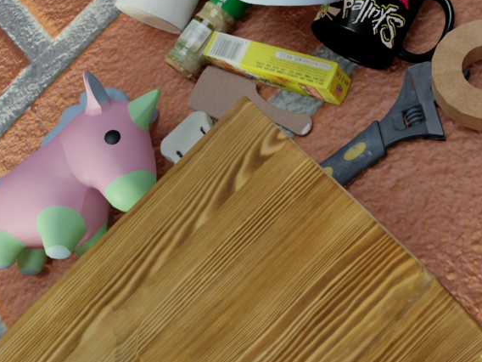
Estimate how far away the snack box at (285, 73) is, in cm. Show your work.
Edge pixels: (206, 44), (348, 87)
Actual size parallel to the image plane ≈ 14.5 cm
Apparent size = sqrt((348 - 206)^2 + (87 - 44)^2) = 148 px
Focal length ≈ 780 px
Distance = focal length * actual size / apparent size = 780 * 14.5 / 148 = 76.4 cm
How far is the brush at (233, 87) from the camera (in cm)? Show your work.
Edge pixels: (194, 85), (312, 127)
Actual size parallel to the image plane ≈ 12.4 cm
Apparent size = sqrt((312 - 194)^2 + (127 - 85)^2) = 125 px
Distance = focal length * actual size / apparent size = 780 * 12.4 / 125 = 77.4 cm
